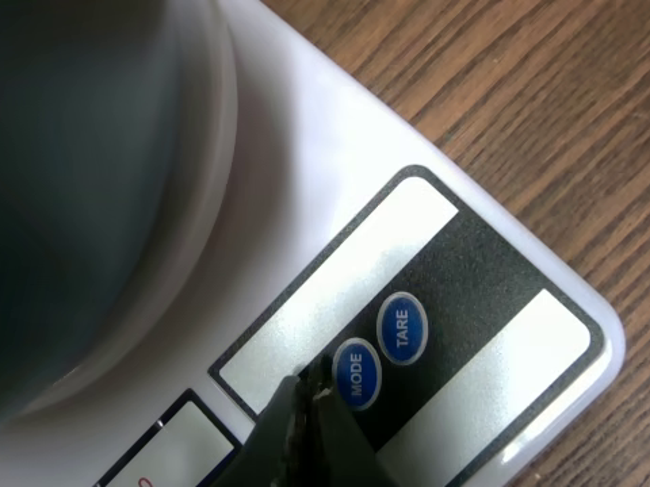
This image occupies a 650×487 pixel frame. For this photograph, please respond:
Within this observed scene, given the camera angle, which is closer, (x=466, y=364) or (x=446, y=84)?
(x=466, y=364)

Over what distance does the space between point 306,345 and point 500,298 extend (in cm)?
4.3

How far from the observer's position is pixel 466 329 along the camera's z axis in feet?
0.310

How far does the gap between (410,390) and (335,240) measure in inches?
1.44

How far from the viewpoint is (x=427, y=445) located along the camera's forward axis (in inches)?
3.71

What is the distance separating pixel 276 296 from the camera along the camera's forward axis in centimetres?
10.0

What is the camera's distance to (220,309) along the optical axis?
101 millimetres

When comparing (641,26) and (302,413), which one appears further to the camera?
(641,26)

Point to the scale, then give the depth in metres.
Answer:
(477,230), 0.095 metres

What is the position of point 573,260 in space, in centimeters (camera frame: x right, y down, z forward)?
(6.0, 0.4, 10.8)

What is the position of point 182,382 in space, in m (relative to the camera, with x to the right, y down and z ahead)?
(-0.033, 0.032, 0.102)

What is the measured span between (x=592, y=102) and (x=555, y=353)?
0.065 metres

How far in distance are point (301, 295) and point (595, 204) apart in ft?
0.246

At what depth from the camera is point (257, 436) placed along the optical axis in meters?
0.067

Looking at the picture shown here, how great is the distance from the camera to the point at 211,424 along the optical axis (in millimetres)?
100

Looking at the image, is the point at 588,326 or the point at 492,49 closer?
the point at 588,326

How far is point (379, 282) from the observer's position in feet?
0.320

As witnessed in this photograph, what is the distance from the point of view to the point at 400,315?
96mm
